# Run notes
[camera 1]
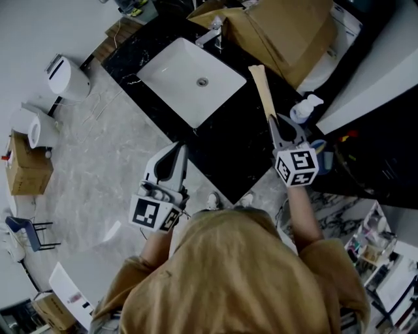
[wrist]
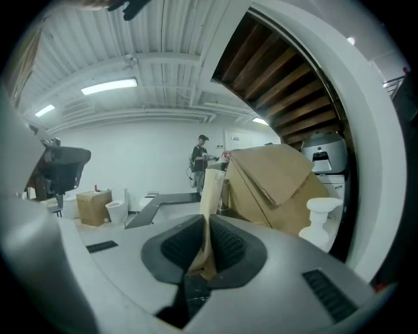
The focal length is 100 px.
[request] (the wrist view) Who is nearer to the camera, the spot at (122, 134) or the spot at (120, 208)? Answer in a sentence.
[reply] The spot at (120, 208) sits closer.
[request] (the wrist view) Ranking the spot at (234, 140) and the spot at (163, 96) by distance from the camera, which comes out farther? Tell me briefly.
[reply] The spot at (234, 140), by depth.
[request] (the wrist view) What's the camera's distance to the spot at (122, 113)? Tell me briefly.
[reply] Estimated at 1.88 meters.
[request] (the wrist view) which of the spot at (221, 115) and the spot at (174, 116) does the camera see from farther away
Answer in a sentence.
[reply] I think the spot at (221, 115).
